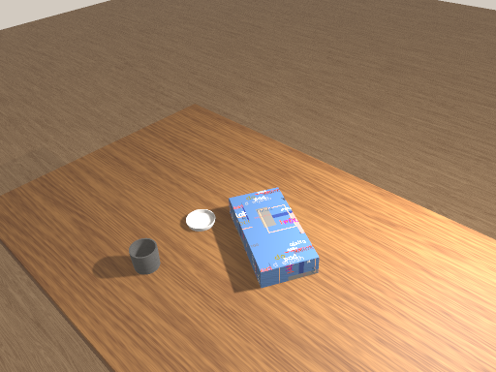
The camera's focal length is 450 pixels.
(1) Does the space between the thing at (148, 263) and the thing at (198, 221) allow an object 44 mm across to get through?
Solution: yes
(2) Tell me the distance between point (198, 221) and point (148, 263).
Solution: approx. 162 mm
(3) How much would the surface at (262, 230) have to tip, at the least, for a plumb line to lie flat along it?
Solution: approx. 90 deg
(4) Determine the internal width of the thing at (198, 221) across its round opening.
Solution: approx. 59 mm
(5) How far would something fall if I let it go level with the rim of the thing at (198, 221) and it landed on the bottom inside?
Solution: approx. 8 mm
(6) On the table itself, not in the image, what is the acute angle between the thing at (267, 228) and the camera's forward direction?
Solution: approx. 15 deg
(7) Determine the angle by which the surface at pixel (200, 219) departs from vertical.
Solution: approx. 90 deg
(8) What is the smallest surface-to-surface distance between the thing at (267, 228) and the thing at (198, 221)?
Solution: approx. 34 mm
